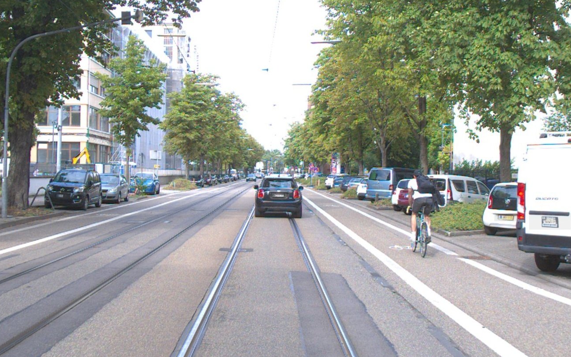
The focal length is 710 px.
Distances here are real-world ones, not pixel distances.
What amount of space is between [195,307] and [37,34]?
18156 mm

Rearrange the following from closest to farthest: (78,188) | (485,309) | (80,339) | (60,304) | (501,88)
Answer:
(80,339)
(60,304)
(485,309)
(501,88)
(78,188)

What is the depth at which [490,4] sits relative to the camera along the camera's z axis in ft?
74.0

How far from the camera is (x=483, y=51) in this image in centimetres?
2076

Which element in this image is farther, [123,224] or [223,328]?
[123,224]

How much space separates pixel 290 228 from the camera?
20.0 metres

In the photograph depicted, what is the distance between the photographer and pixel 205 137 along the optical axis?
74.0 metres

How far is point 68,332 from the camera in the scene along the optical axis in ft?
22.0

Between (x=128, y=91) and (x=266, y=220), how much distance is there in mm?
21857

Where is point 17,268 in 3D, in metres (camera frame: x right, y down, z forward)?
(-4.25, 1.36, 11.20)

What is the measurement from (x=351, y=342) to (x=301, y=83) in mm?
55186

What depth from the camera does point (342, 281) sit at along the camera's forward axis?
10440mm

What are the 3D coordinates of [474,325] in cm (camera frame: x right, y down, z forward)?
(201, 149, 766)

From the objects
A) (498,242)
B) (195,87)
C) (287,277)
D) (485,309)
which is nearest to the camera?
(485,309)

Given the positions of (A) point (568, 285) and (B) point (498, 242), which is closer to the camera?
(A) point (568, 285)

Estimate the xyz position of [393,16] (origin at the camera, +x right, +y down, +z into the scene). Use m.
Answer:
(3.81, -5.42, 25.08)

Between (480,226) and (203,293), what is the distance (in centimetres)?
1410

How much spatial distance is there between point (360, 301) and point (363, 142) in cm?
5591

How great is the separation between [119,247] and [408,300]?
744 centimetres

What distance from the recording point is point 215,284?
32.5 feet

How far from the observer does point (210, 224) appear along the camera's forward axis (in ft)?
69.0

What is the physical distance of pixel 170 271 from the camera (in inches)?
434

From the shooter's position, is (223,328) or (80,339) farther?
(223,328)
